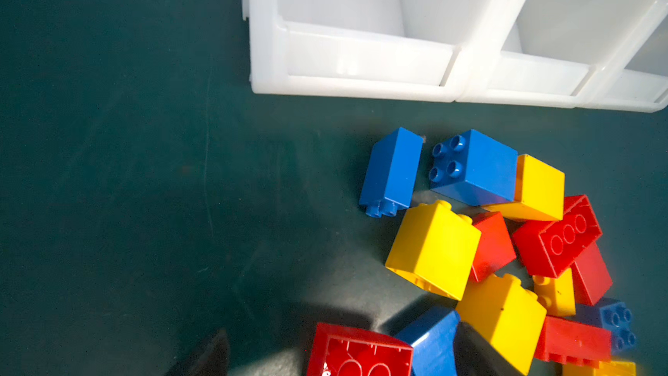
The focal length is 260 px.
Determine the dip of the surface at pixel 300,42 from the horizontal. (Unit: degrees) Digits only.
44
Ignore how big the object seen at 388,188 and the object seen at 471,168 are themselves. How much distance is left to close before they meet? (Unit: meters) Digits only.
0.026
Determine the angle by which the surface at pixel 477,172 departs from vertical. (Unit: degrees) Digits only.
89
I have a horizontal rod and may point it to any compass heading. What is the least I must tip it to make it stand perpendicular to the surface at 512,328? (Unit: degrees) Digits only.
87
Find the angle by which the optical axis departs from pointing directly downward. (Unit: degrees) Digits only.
19
